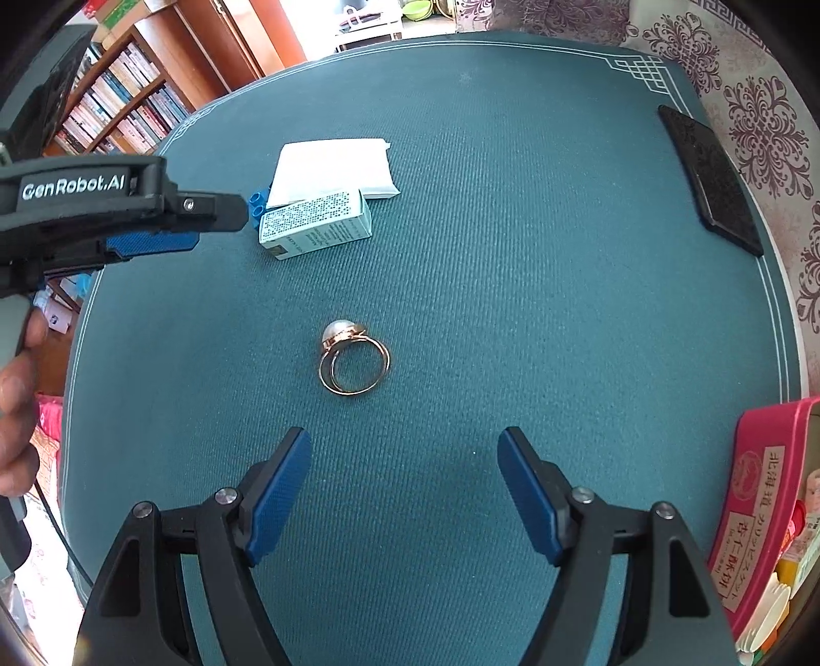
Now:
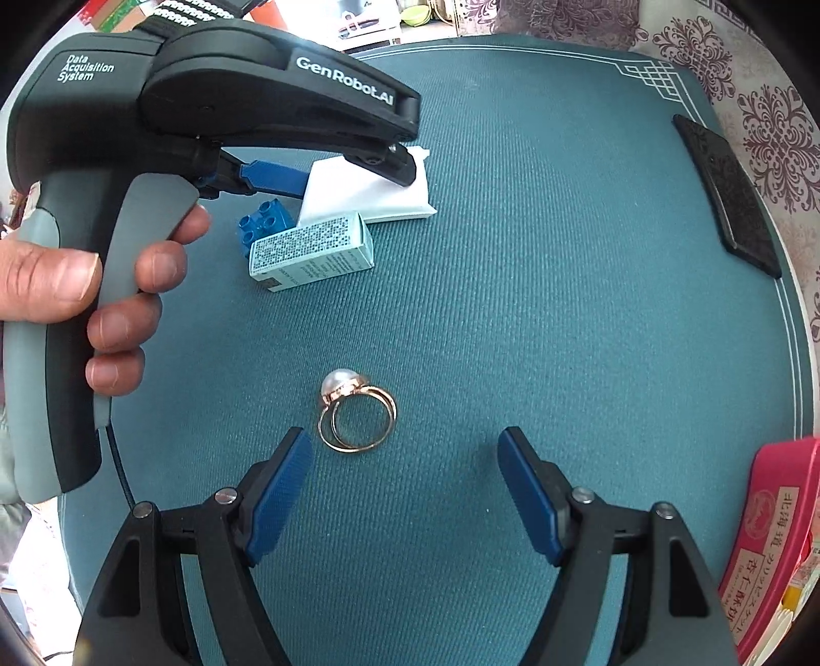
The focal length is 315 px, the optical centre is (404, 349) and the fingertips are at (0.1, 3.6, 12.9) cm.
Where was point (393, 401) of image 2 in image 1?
[387, 350]
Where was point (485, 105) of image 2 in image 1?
[476, 96]
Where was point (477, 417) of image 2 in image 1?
[464, 364]
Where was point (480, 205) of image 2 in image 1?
[468, 183]
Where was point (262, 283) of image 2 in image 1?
[270, 251]
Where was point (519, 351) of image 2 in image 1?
[501, 305]
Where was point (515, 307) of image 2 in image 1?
[498, 268]
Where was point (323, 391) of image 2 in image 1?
[324, 338]
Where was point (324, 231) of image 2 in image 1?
[327, 203]
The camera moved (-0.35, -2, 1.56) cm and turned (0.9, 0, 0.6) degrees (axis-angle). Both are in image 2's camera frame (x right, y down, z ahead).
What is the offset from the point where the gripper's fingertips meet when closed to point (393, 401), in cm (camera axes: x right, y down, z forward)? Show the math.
Match in image 1: (387, 350)
Lens distortion: small
With the camera's turn undone = (387, 350) rotated by (-0.9, 0, -0.6) degrees = (387, 355)
Disparity in y = 355 − 401 = -46 px
Pixels from centre = 355 − 349 = 6 px
Depth = (focal length × move down − pixels from centre × move ahead) / disparity = (315 × (-2) − 6 × 1.56) / (-46) = (-630 − 9.36) / (-46) = -639.36 / (-46) = 13.9 cm
Right of the camera = (x − centre x) × depth / focal length = (393 − 404) × 13.9 / 315 = -0.5 cm
Down from the camera = (y − centre y) × depth / focal length = (401 − 349) × 13.9 / 315 = 2.3 cm
Offset = (right, down, depth) − fingertips = (-0.5, 2.3, 13.9) − (0.1, 3.6, 12.9) = (-0.6, -1.3, 1.0) cm
Between the fingers? maybe
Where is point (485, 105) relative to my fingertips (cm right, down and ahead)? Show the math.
Match in image 1: (476, 96)
Lens distortion: too large to triangulate
Depth by eye ≈ 18.4 cm
Right of the camera ≈ 6.2 cm
Down from the camera ≈ -19.0 cm
Offset = (right, down, depth) − fingertips = (6.2, -19.0, 18.4) − (0.1, 3.6, 12.9) = (6.1, -22.6, 5.5) cm
Between the fingers? no
